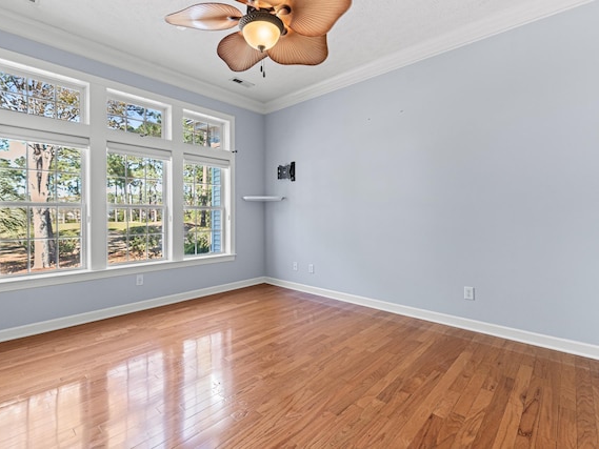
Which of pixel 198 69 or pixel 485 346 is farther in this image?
pixel 198 69

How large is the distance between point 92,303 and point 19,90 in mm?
2331

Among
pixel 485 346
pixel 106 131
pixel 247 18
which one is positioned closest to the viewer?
pixel 247 18

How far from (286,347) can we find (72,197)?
9.37 feet

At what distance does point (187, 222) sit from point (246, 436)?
3.26 m

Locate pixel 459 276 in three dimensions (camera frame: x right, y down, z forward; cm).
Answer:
(169, 55, 326)

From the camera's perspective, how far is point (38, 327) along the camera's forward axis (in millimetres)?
2947

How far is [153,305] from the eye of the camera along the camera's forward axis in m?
3.84

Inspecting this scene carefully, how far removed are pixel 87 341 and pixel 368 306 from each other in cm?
313

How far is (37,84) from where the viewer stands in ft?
9.94

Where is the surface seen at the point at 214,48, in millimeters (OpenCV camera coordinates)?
(-982, -2014, 3405)

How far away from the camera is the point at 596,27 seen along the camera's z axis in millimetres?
2584

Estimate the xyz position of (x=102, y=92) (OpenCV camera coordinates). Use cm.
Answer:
(-227, -153, 337)

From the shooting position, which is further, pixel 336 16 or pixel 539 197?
pixel 539 197

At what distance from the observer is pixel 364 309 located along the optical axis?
3.84 m

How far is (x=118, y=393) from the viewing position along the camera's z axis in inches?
77.5

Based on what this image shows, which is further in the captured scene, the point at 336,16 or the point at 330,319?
the point at 330,319

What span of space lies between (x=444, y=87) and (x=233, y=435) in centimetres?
369

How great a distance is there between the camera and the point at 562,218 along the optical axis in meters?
2.72

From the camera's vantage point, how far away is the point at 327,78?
4192 mm

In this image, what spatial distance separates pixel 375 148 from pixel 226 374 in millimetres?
3073

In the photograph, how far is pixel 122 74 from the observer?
140 inches

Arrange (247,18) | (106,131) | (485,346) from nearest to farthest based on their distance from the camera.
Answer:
1. (247,18)
2. (485,346)
3. (106,131)
